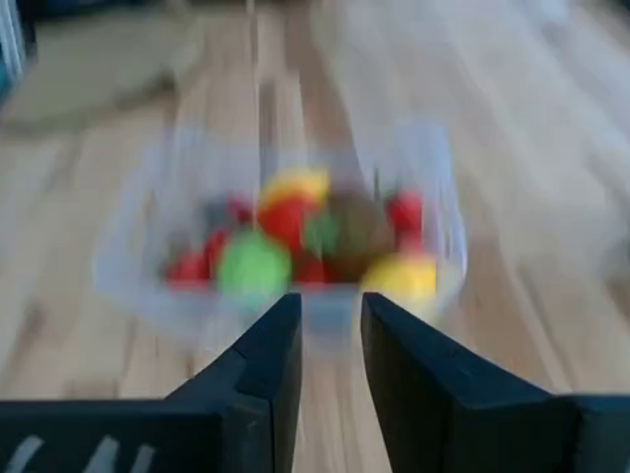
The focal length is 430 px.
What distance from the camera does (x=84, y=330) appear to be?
29.2cm

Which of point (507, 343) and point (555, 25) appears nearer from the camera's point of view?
point (507, 343)

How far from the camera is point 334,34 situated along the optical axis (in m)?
0.519

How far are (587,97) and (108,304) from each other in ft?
1.469

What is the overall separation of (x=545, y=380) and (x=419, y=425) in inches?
8.56

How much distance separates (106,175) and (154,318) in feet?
0.569

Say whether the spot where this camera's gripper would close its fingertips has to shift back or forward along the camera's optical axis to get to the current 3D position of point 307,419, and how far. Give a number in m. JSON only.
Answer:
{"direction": "forward", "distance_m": 0.135}

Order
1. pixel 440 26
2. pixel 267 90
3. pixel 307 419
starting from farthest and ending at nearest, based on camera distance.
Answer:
pixel 440 26
pixel 267 90
pixel 307 419

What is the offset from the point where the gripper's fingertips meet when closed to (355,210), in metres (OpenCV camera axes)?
(0.020, -0.035, 0.168)

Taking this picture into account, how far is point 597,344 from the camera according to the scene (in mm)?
258

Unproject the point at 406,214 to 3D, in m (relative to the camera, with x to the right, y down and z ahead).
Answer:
(0.062, -0.015, 0.295)

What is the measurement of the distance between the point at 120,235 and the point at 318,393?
20.9cm

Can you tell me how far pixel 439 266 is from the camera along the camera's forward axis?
0.984 feet

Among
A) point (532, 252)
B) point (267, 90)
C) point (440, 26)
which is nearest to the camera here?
point (532, 252)

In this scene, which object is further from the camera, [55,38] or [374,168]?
[55,38]

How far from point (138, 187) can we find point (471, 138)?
29.9 cm

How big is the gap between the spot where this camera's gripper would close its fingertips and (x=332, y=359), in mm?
166

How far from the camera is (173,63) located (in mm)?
489

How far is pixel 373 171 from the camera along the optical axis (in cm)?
36.0

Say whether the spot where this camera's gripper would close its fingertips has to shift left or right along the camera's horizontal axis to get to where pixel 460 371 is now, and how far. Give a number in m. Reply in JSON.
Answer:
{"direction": "right", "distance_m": 0.017}

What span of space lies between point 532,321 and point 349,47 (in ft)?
1.196

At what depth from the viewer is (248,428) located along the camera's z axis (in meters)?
0.046

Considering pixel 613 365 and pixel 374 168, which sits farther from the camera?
pixel 374 168

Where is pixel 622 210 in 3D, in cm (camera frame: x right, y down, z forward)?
(22.2, -1.9, 31.8)

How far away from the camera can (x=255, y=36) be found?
1.757 ft

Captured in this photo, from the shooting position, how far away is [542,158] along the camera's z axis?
0.359 m

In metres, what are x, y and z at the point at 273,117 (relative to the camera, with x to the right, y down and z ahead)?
(-0.042, -0.118, 0.426)
